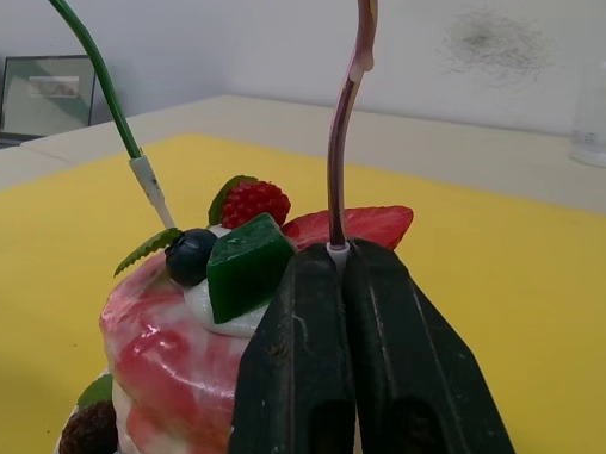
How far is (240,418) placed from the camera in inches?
2.34

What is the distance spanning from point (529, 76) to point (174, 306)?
0.608 m

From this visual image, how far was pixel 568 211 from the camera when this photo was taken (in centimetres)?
35.8

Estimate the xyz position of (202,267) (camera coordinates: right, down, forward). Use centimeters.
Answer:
(-2.6, 1.0, 11.7)

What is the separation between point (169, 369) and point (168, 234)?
0.040m

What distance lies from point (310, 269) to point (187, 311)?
0.150 ft

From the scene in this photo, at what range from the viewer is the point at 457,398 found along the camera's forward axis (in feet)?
0.199

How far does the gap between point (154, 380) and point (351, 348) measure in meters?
0.058

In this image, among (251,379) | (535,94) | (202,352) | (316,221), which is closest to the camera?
(251,379)

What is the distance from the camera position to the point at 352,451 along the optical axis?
62 mm

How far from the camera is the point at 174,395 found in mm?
104

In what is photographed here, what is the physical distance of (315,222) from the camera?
13.2cm

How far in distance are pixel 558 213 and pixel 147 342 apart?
0.336 metres

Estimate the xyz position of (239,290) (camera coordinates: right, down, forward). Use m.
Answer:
(-0.015, 0.014, 0.107)

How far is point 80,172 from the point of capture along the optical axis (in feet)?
1.435

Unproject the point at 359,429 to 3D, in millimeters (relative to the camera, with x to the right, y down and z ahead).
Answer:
(8, 28, 65)

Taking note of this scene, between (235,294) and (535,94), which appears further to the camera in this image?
(535,94)

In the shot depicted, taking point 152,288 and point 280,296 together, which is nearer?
point 280,296

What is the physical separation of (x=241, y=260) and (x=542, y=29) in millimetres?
607

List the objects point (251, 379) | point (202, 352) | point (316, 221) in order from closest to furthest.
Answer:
point (251, 379) < point (202, 352) < point (316, 221)

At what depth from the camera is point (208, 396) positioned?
10.0 cm

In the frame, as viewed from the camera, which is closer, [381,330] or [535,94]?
[381,330]

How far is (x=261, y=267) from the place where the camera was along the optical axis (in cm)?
10.6
